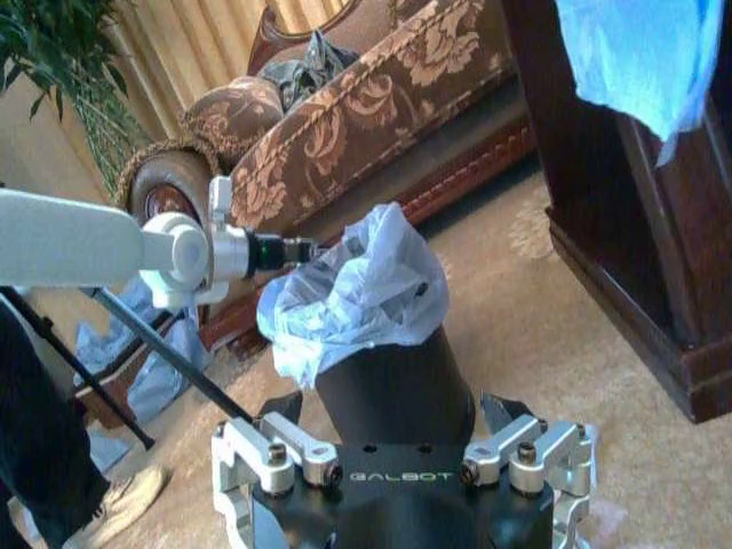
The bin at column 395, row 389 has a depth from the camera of 525 mm.
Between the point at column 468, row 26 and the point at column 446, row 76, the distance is 101 mm.
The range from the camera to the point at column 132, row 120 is 2035 mm.
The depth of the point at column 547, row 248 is 838 mm.
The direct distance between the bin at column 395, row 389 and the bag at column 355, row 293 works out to 127 mm.
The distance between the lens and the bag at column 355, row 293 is 474 mm.
